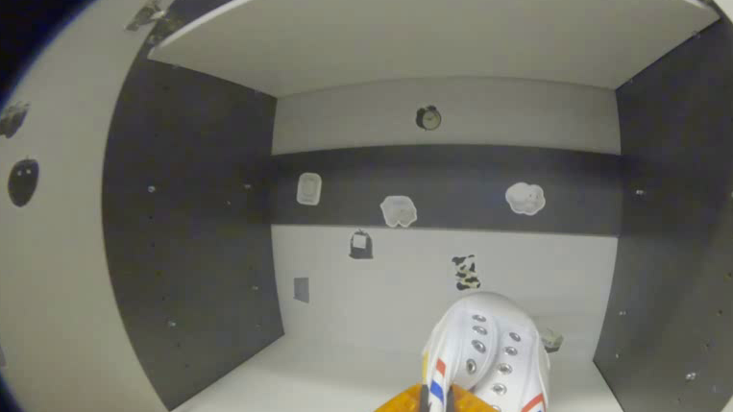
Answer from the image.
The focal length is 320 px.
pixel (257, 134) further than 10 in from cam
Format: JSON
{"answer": true}

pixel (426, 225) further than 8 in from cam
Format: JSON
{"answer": true}

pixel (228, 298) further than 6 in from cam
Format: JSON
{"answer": true}

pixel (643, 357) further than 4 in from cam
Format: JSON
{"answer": true}

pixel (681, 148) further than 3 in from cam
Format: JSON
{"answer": true}

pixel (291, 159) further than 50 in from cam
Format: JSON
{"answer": false}

